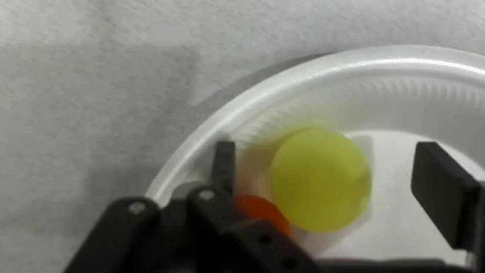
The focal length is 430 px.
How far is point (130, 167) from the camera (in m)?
0.19
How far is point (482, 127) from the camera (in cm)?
18.3
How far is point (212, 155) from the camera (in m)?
0.16
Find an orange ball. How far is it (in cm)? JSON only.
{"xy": [259, 207], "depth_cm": 17.1}
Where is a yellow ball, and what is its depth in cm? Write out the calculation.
Position in the image: (320, 173)
Edges: (269, 180), (371, 180)
Size in the image = 371 − 269 = 102 px
True size ≈ 3.9 cm
Depth = focal length × true size ÷ size in the image = 430 × 3.9 ÷ 102 = 16.4 cm
